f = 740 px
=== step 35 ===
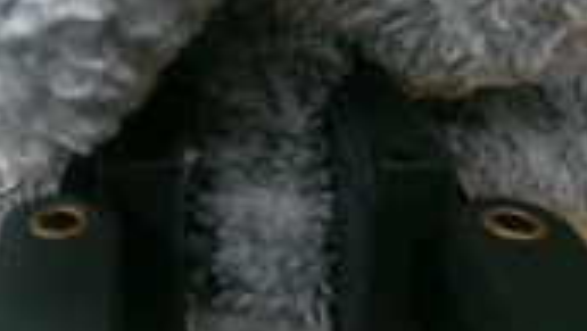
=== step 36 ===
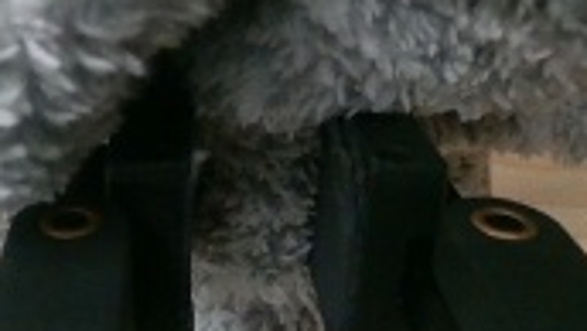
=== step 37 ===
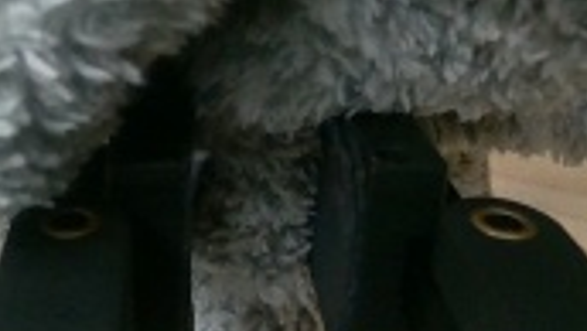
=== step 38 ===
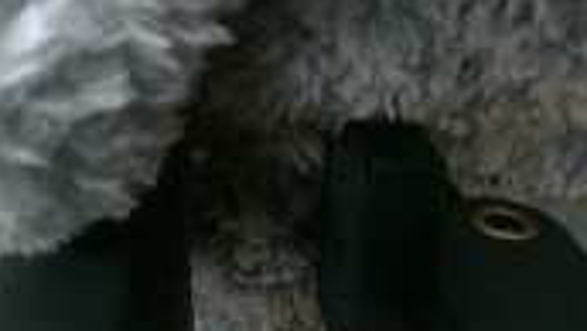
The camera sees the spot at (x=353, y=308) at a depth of 3.3 inches.
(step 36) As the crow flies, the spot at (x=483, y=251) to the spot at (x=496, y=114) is 1.1 inches.
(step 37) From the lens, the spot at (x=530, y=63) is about 3.3 inches away.
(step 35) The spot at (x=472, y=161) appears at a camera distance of 4.3 inches.
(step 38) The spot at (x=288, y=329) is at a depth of 3.9 inches.
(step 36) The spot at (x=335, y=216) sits 3.4 inches from the camera.
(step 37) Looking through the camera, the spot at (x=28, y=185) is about 2.9 inches away.
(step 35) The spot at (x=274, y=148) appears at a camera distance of 3.6 inches.
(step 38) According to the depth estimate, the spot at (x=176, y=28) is 2.5 inches from the camera.
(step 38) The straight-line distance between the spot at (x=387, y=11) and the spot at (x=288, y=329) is 1.7 inches.
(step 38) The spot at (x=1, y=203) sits 2.6 inches from the camera.
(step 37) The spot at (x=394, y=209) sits 3.2 inches from the camera.
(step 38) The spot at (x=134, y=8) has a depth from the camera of 2.4 inches.
